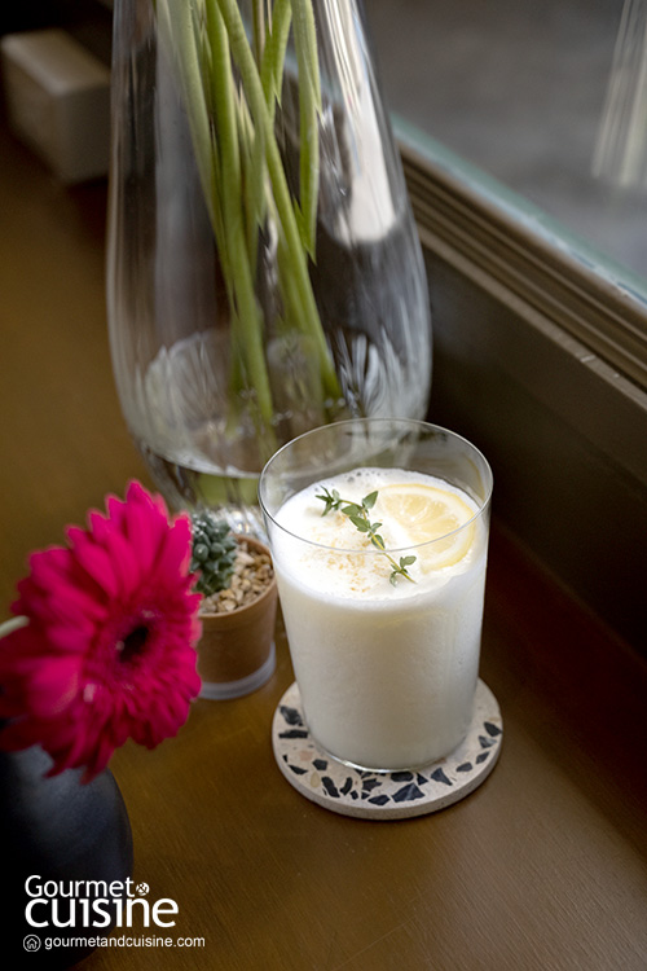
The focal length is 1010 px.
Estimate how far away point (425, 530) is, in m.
0.504
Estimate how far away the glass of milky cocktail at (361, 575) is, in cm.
50.6
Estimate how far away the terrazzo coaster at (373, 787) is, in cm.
53.6
